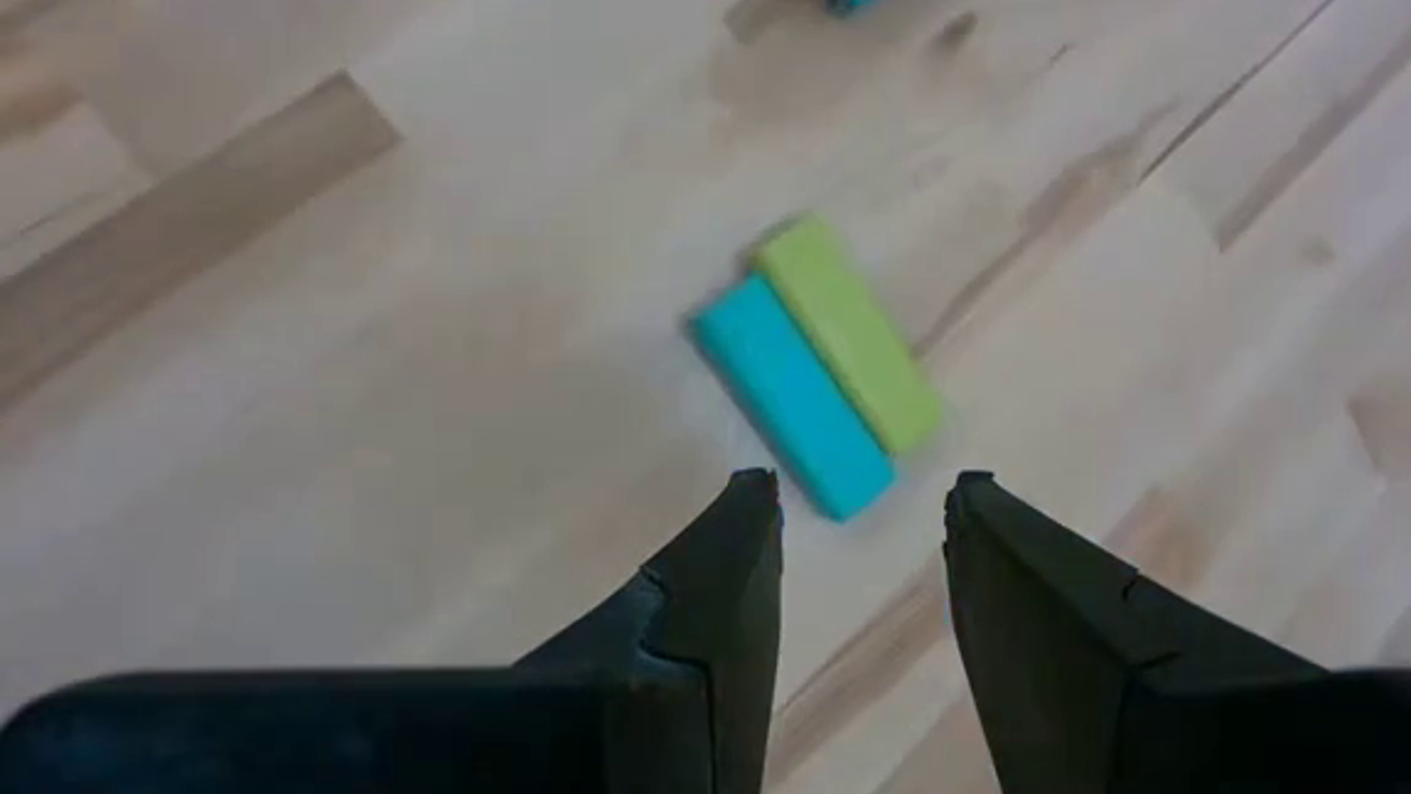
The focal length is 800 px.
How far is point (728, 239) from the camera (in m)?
0.243
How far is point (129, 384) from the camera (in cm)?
19.5
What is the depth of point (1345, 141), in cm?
32.6
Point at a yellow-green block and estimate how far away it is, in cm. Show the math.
Location: (805, 261)
Endpoints: (782, 231), (925, 437)
Size in the image = sqrt((925 - 782)^2 + (437 - 231)^2) = 251 px
Real size ≈ 7.7 cm
Distance = focal length * real size / size in the image = 800 * 7.7 / 251 = 24.5 cm
